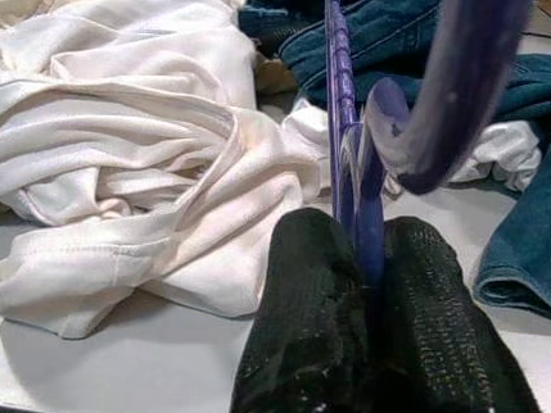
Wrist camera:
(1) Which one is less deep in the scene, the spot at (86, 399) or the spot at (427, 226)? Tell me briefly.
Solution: The spot at (427, 226).
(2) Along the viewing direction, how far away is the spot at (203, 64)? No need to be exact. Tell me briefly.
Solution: I'd estimate 13 inches.
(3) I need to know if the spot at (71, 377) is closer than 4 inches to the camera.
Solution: no
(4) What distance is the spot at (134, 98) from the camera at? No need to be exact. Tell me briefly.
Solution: About 10 inches from the camera.
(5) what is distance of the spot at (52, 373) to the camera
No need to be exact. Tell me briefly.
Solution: I'd estimate 8 inches.
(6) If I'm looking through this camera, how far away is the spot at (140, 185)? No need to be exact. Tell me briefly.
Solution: It's about 10 inches away.
